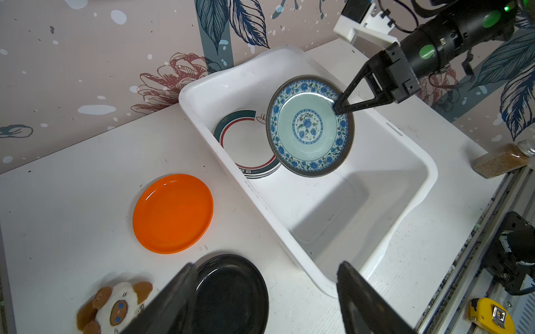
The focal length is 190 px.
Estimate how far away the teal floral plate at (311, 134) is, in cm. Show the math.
Actual size ≈ 15.1 cm
Edge pixels: (286, 82), (332, 171)
Size in the image = √((332 − 286)² + (171 − 82)²) = 100 px
Depth = focal length × actual size / size in the image = 190 × 15.1 / 100 = 28.7 cm
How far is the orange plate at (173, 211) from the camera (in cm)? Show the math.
Actual size ≈ 14.7 cm
Edge pixels: (147, 188), (198, 239)
Size in the image = √((198 − 147)² + (239 − 188)²) = 72 px
Depth = focal length × actual size / size in the image = 190 × 14.7 / 72 = 38.8 cm
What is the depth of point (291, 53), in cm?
46.0
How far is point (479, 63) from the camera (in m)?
0.557
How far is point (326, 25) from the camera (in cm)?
71.3
